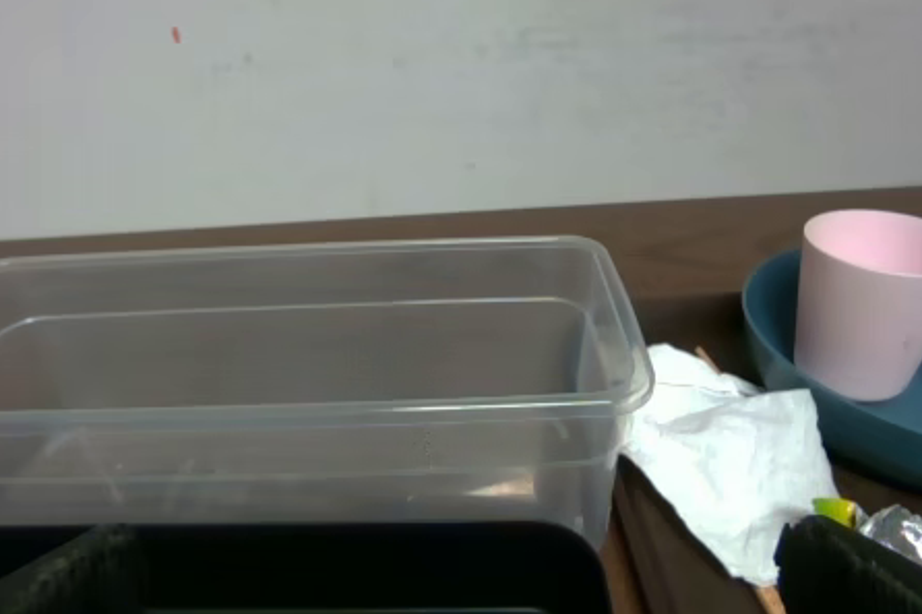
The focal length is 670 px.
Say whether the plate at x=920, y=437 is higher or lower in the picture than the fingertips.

Higher

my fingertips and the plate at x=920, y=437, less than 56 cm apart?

Yep

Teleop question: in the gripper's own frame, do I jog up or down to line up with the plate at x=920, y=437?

Down

